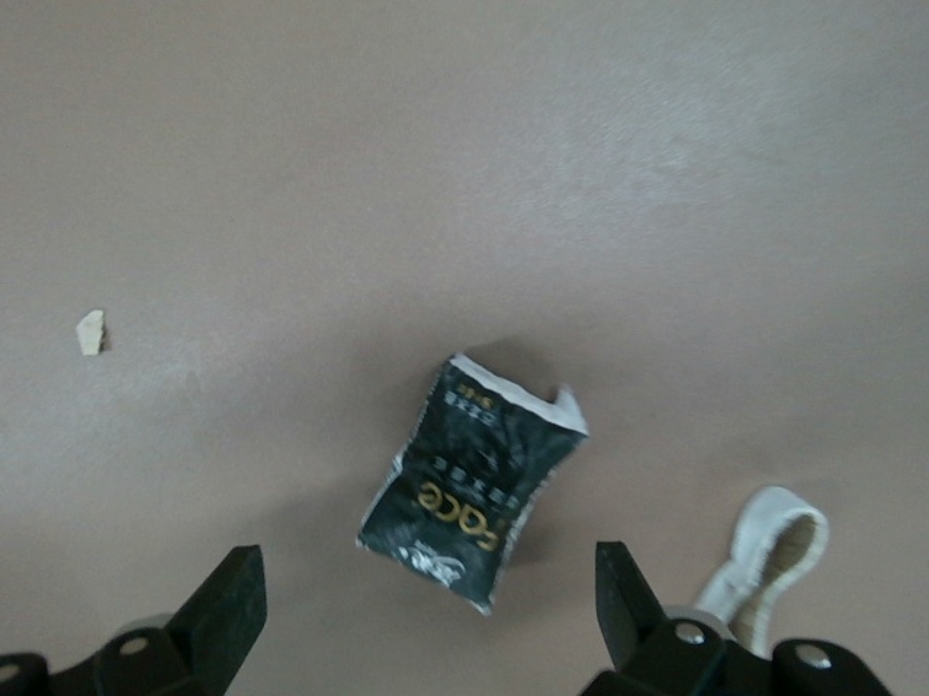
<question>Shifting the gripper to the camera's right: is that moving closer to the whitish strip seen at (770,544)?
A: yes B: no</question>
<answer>A</answer>
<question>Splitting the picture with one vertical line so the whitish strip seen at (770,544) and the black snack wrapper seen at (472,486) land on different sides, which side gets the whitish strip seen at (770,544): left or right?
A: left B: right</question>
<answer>B</answer>
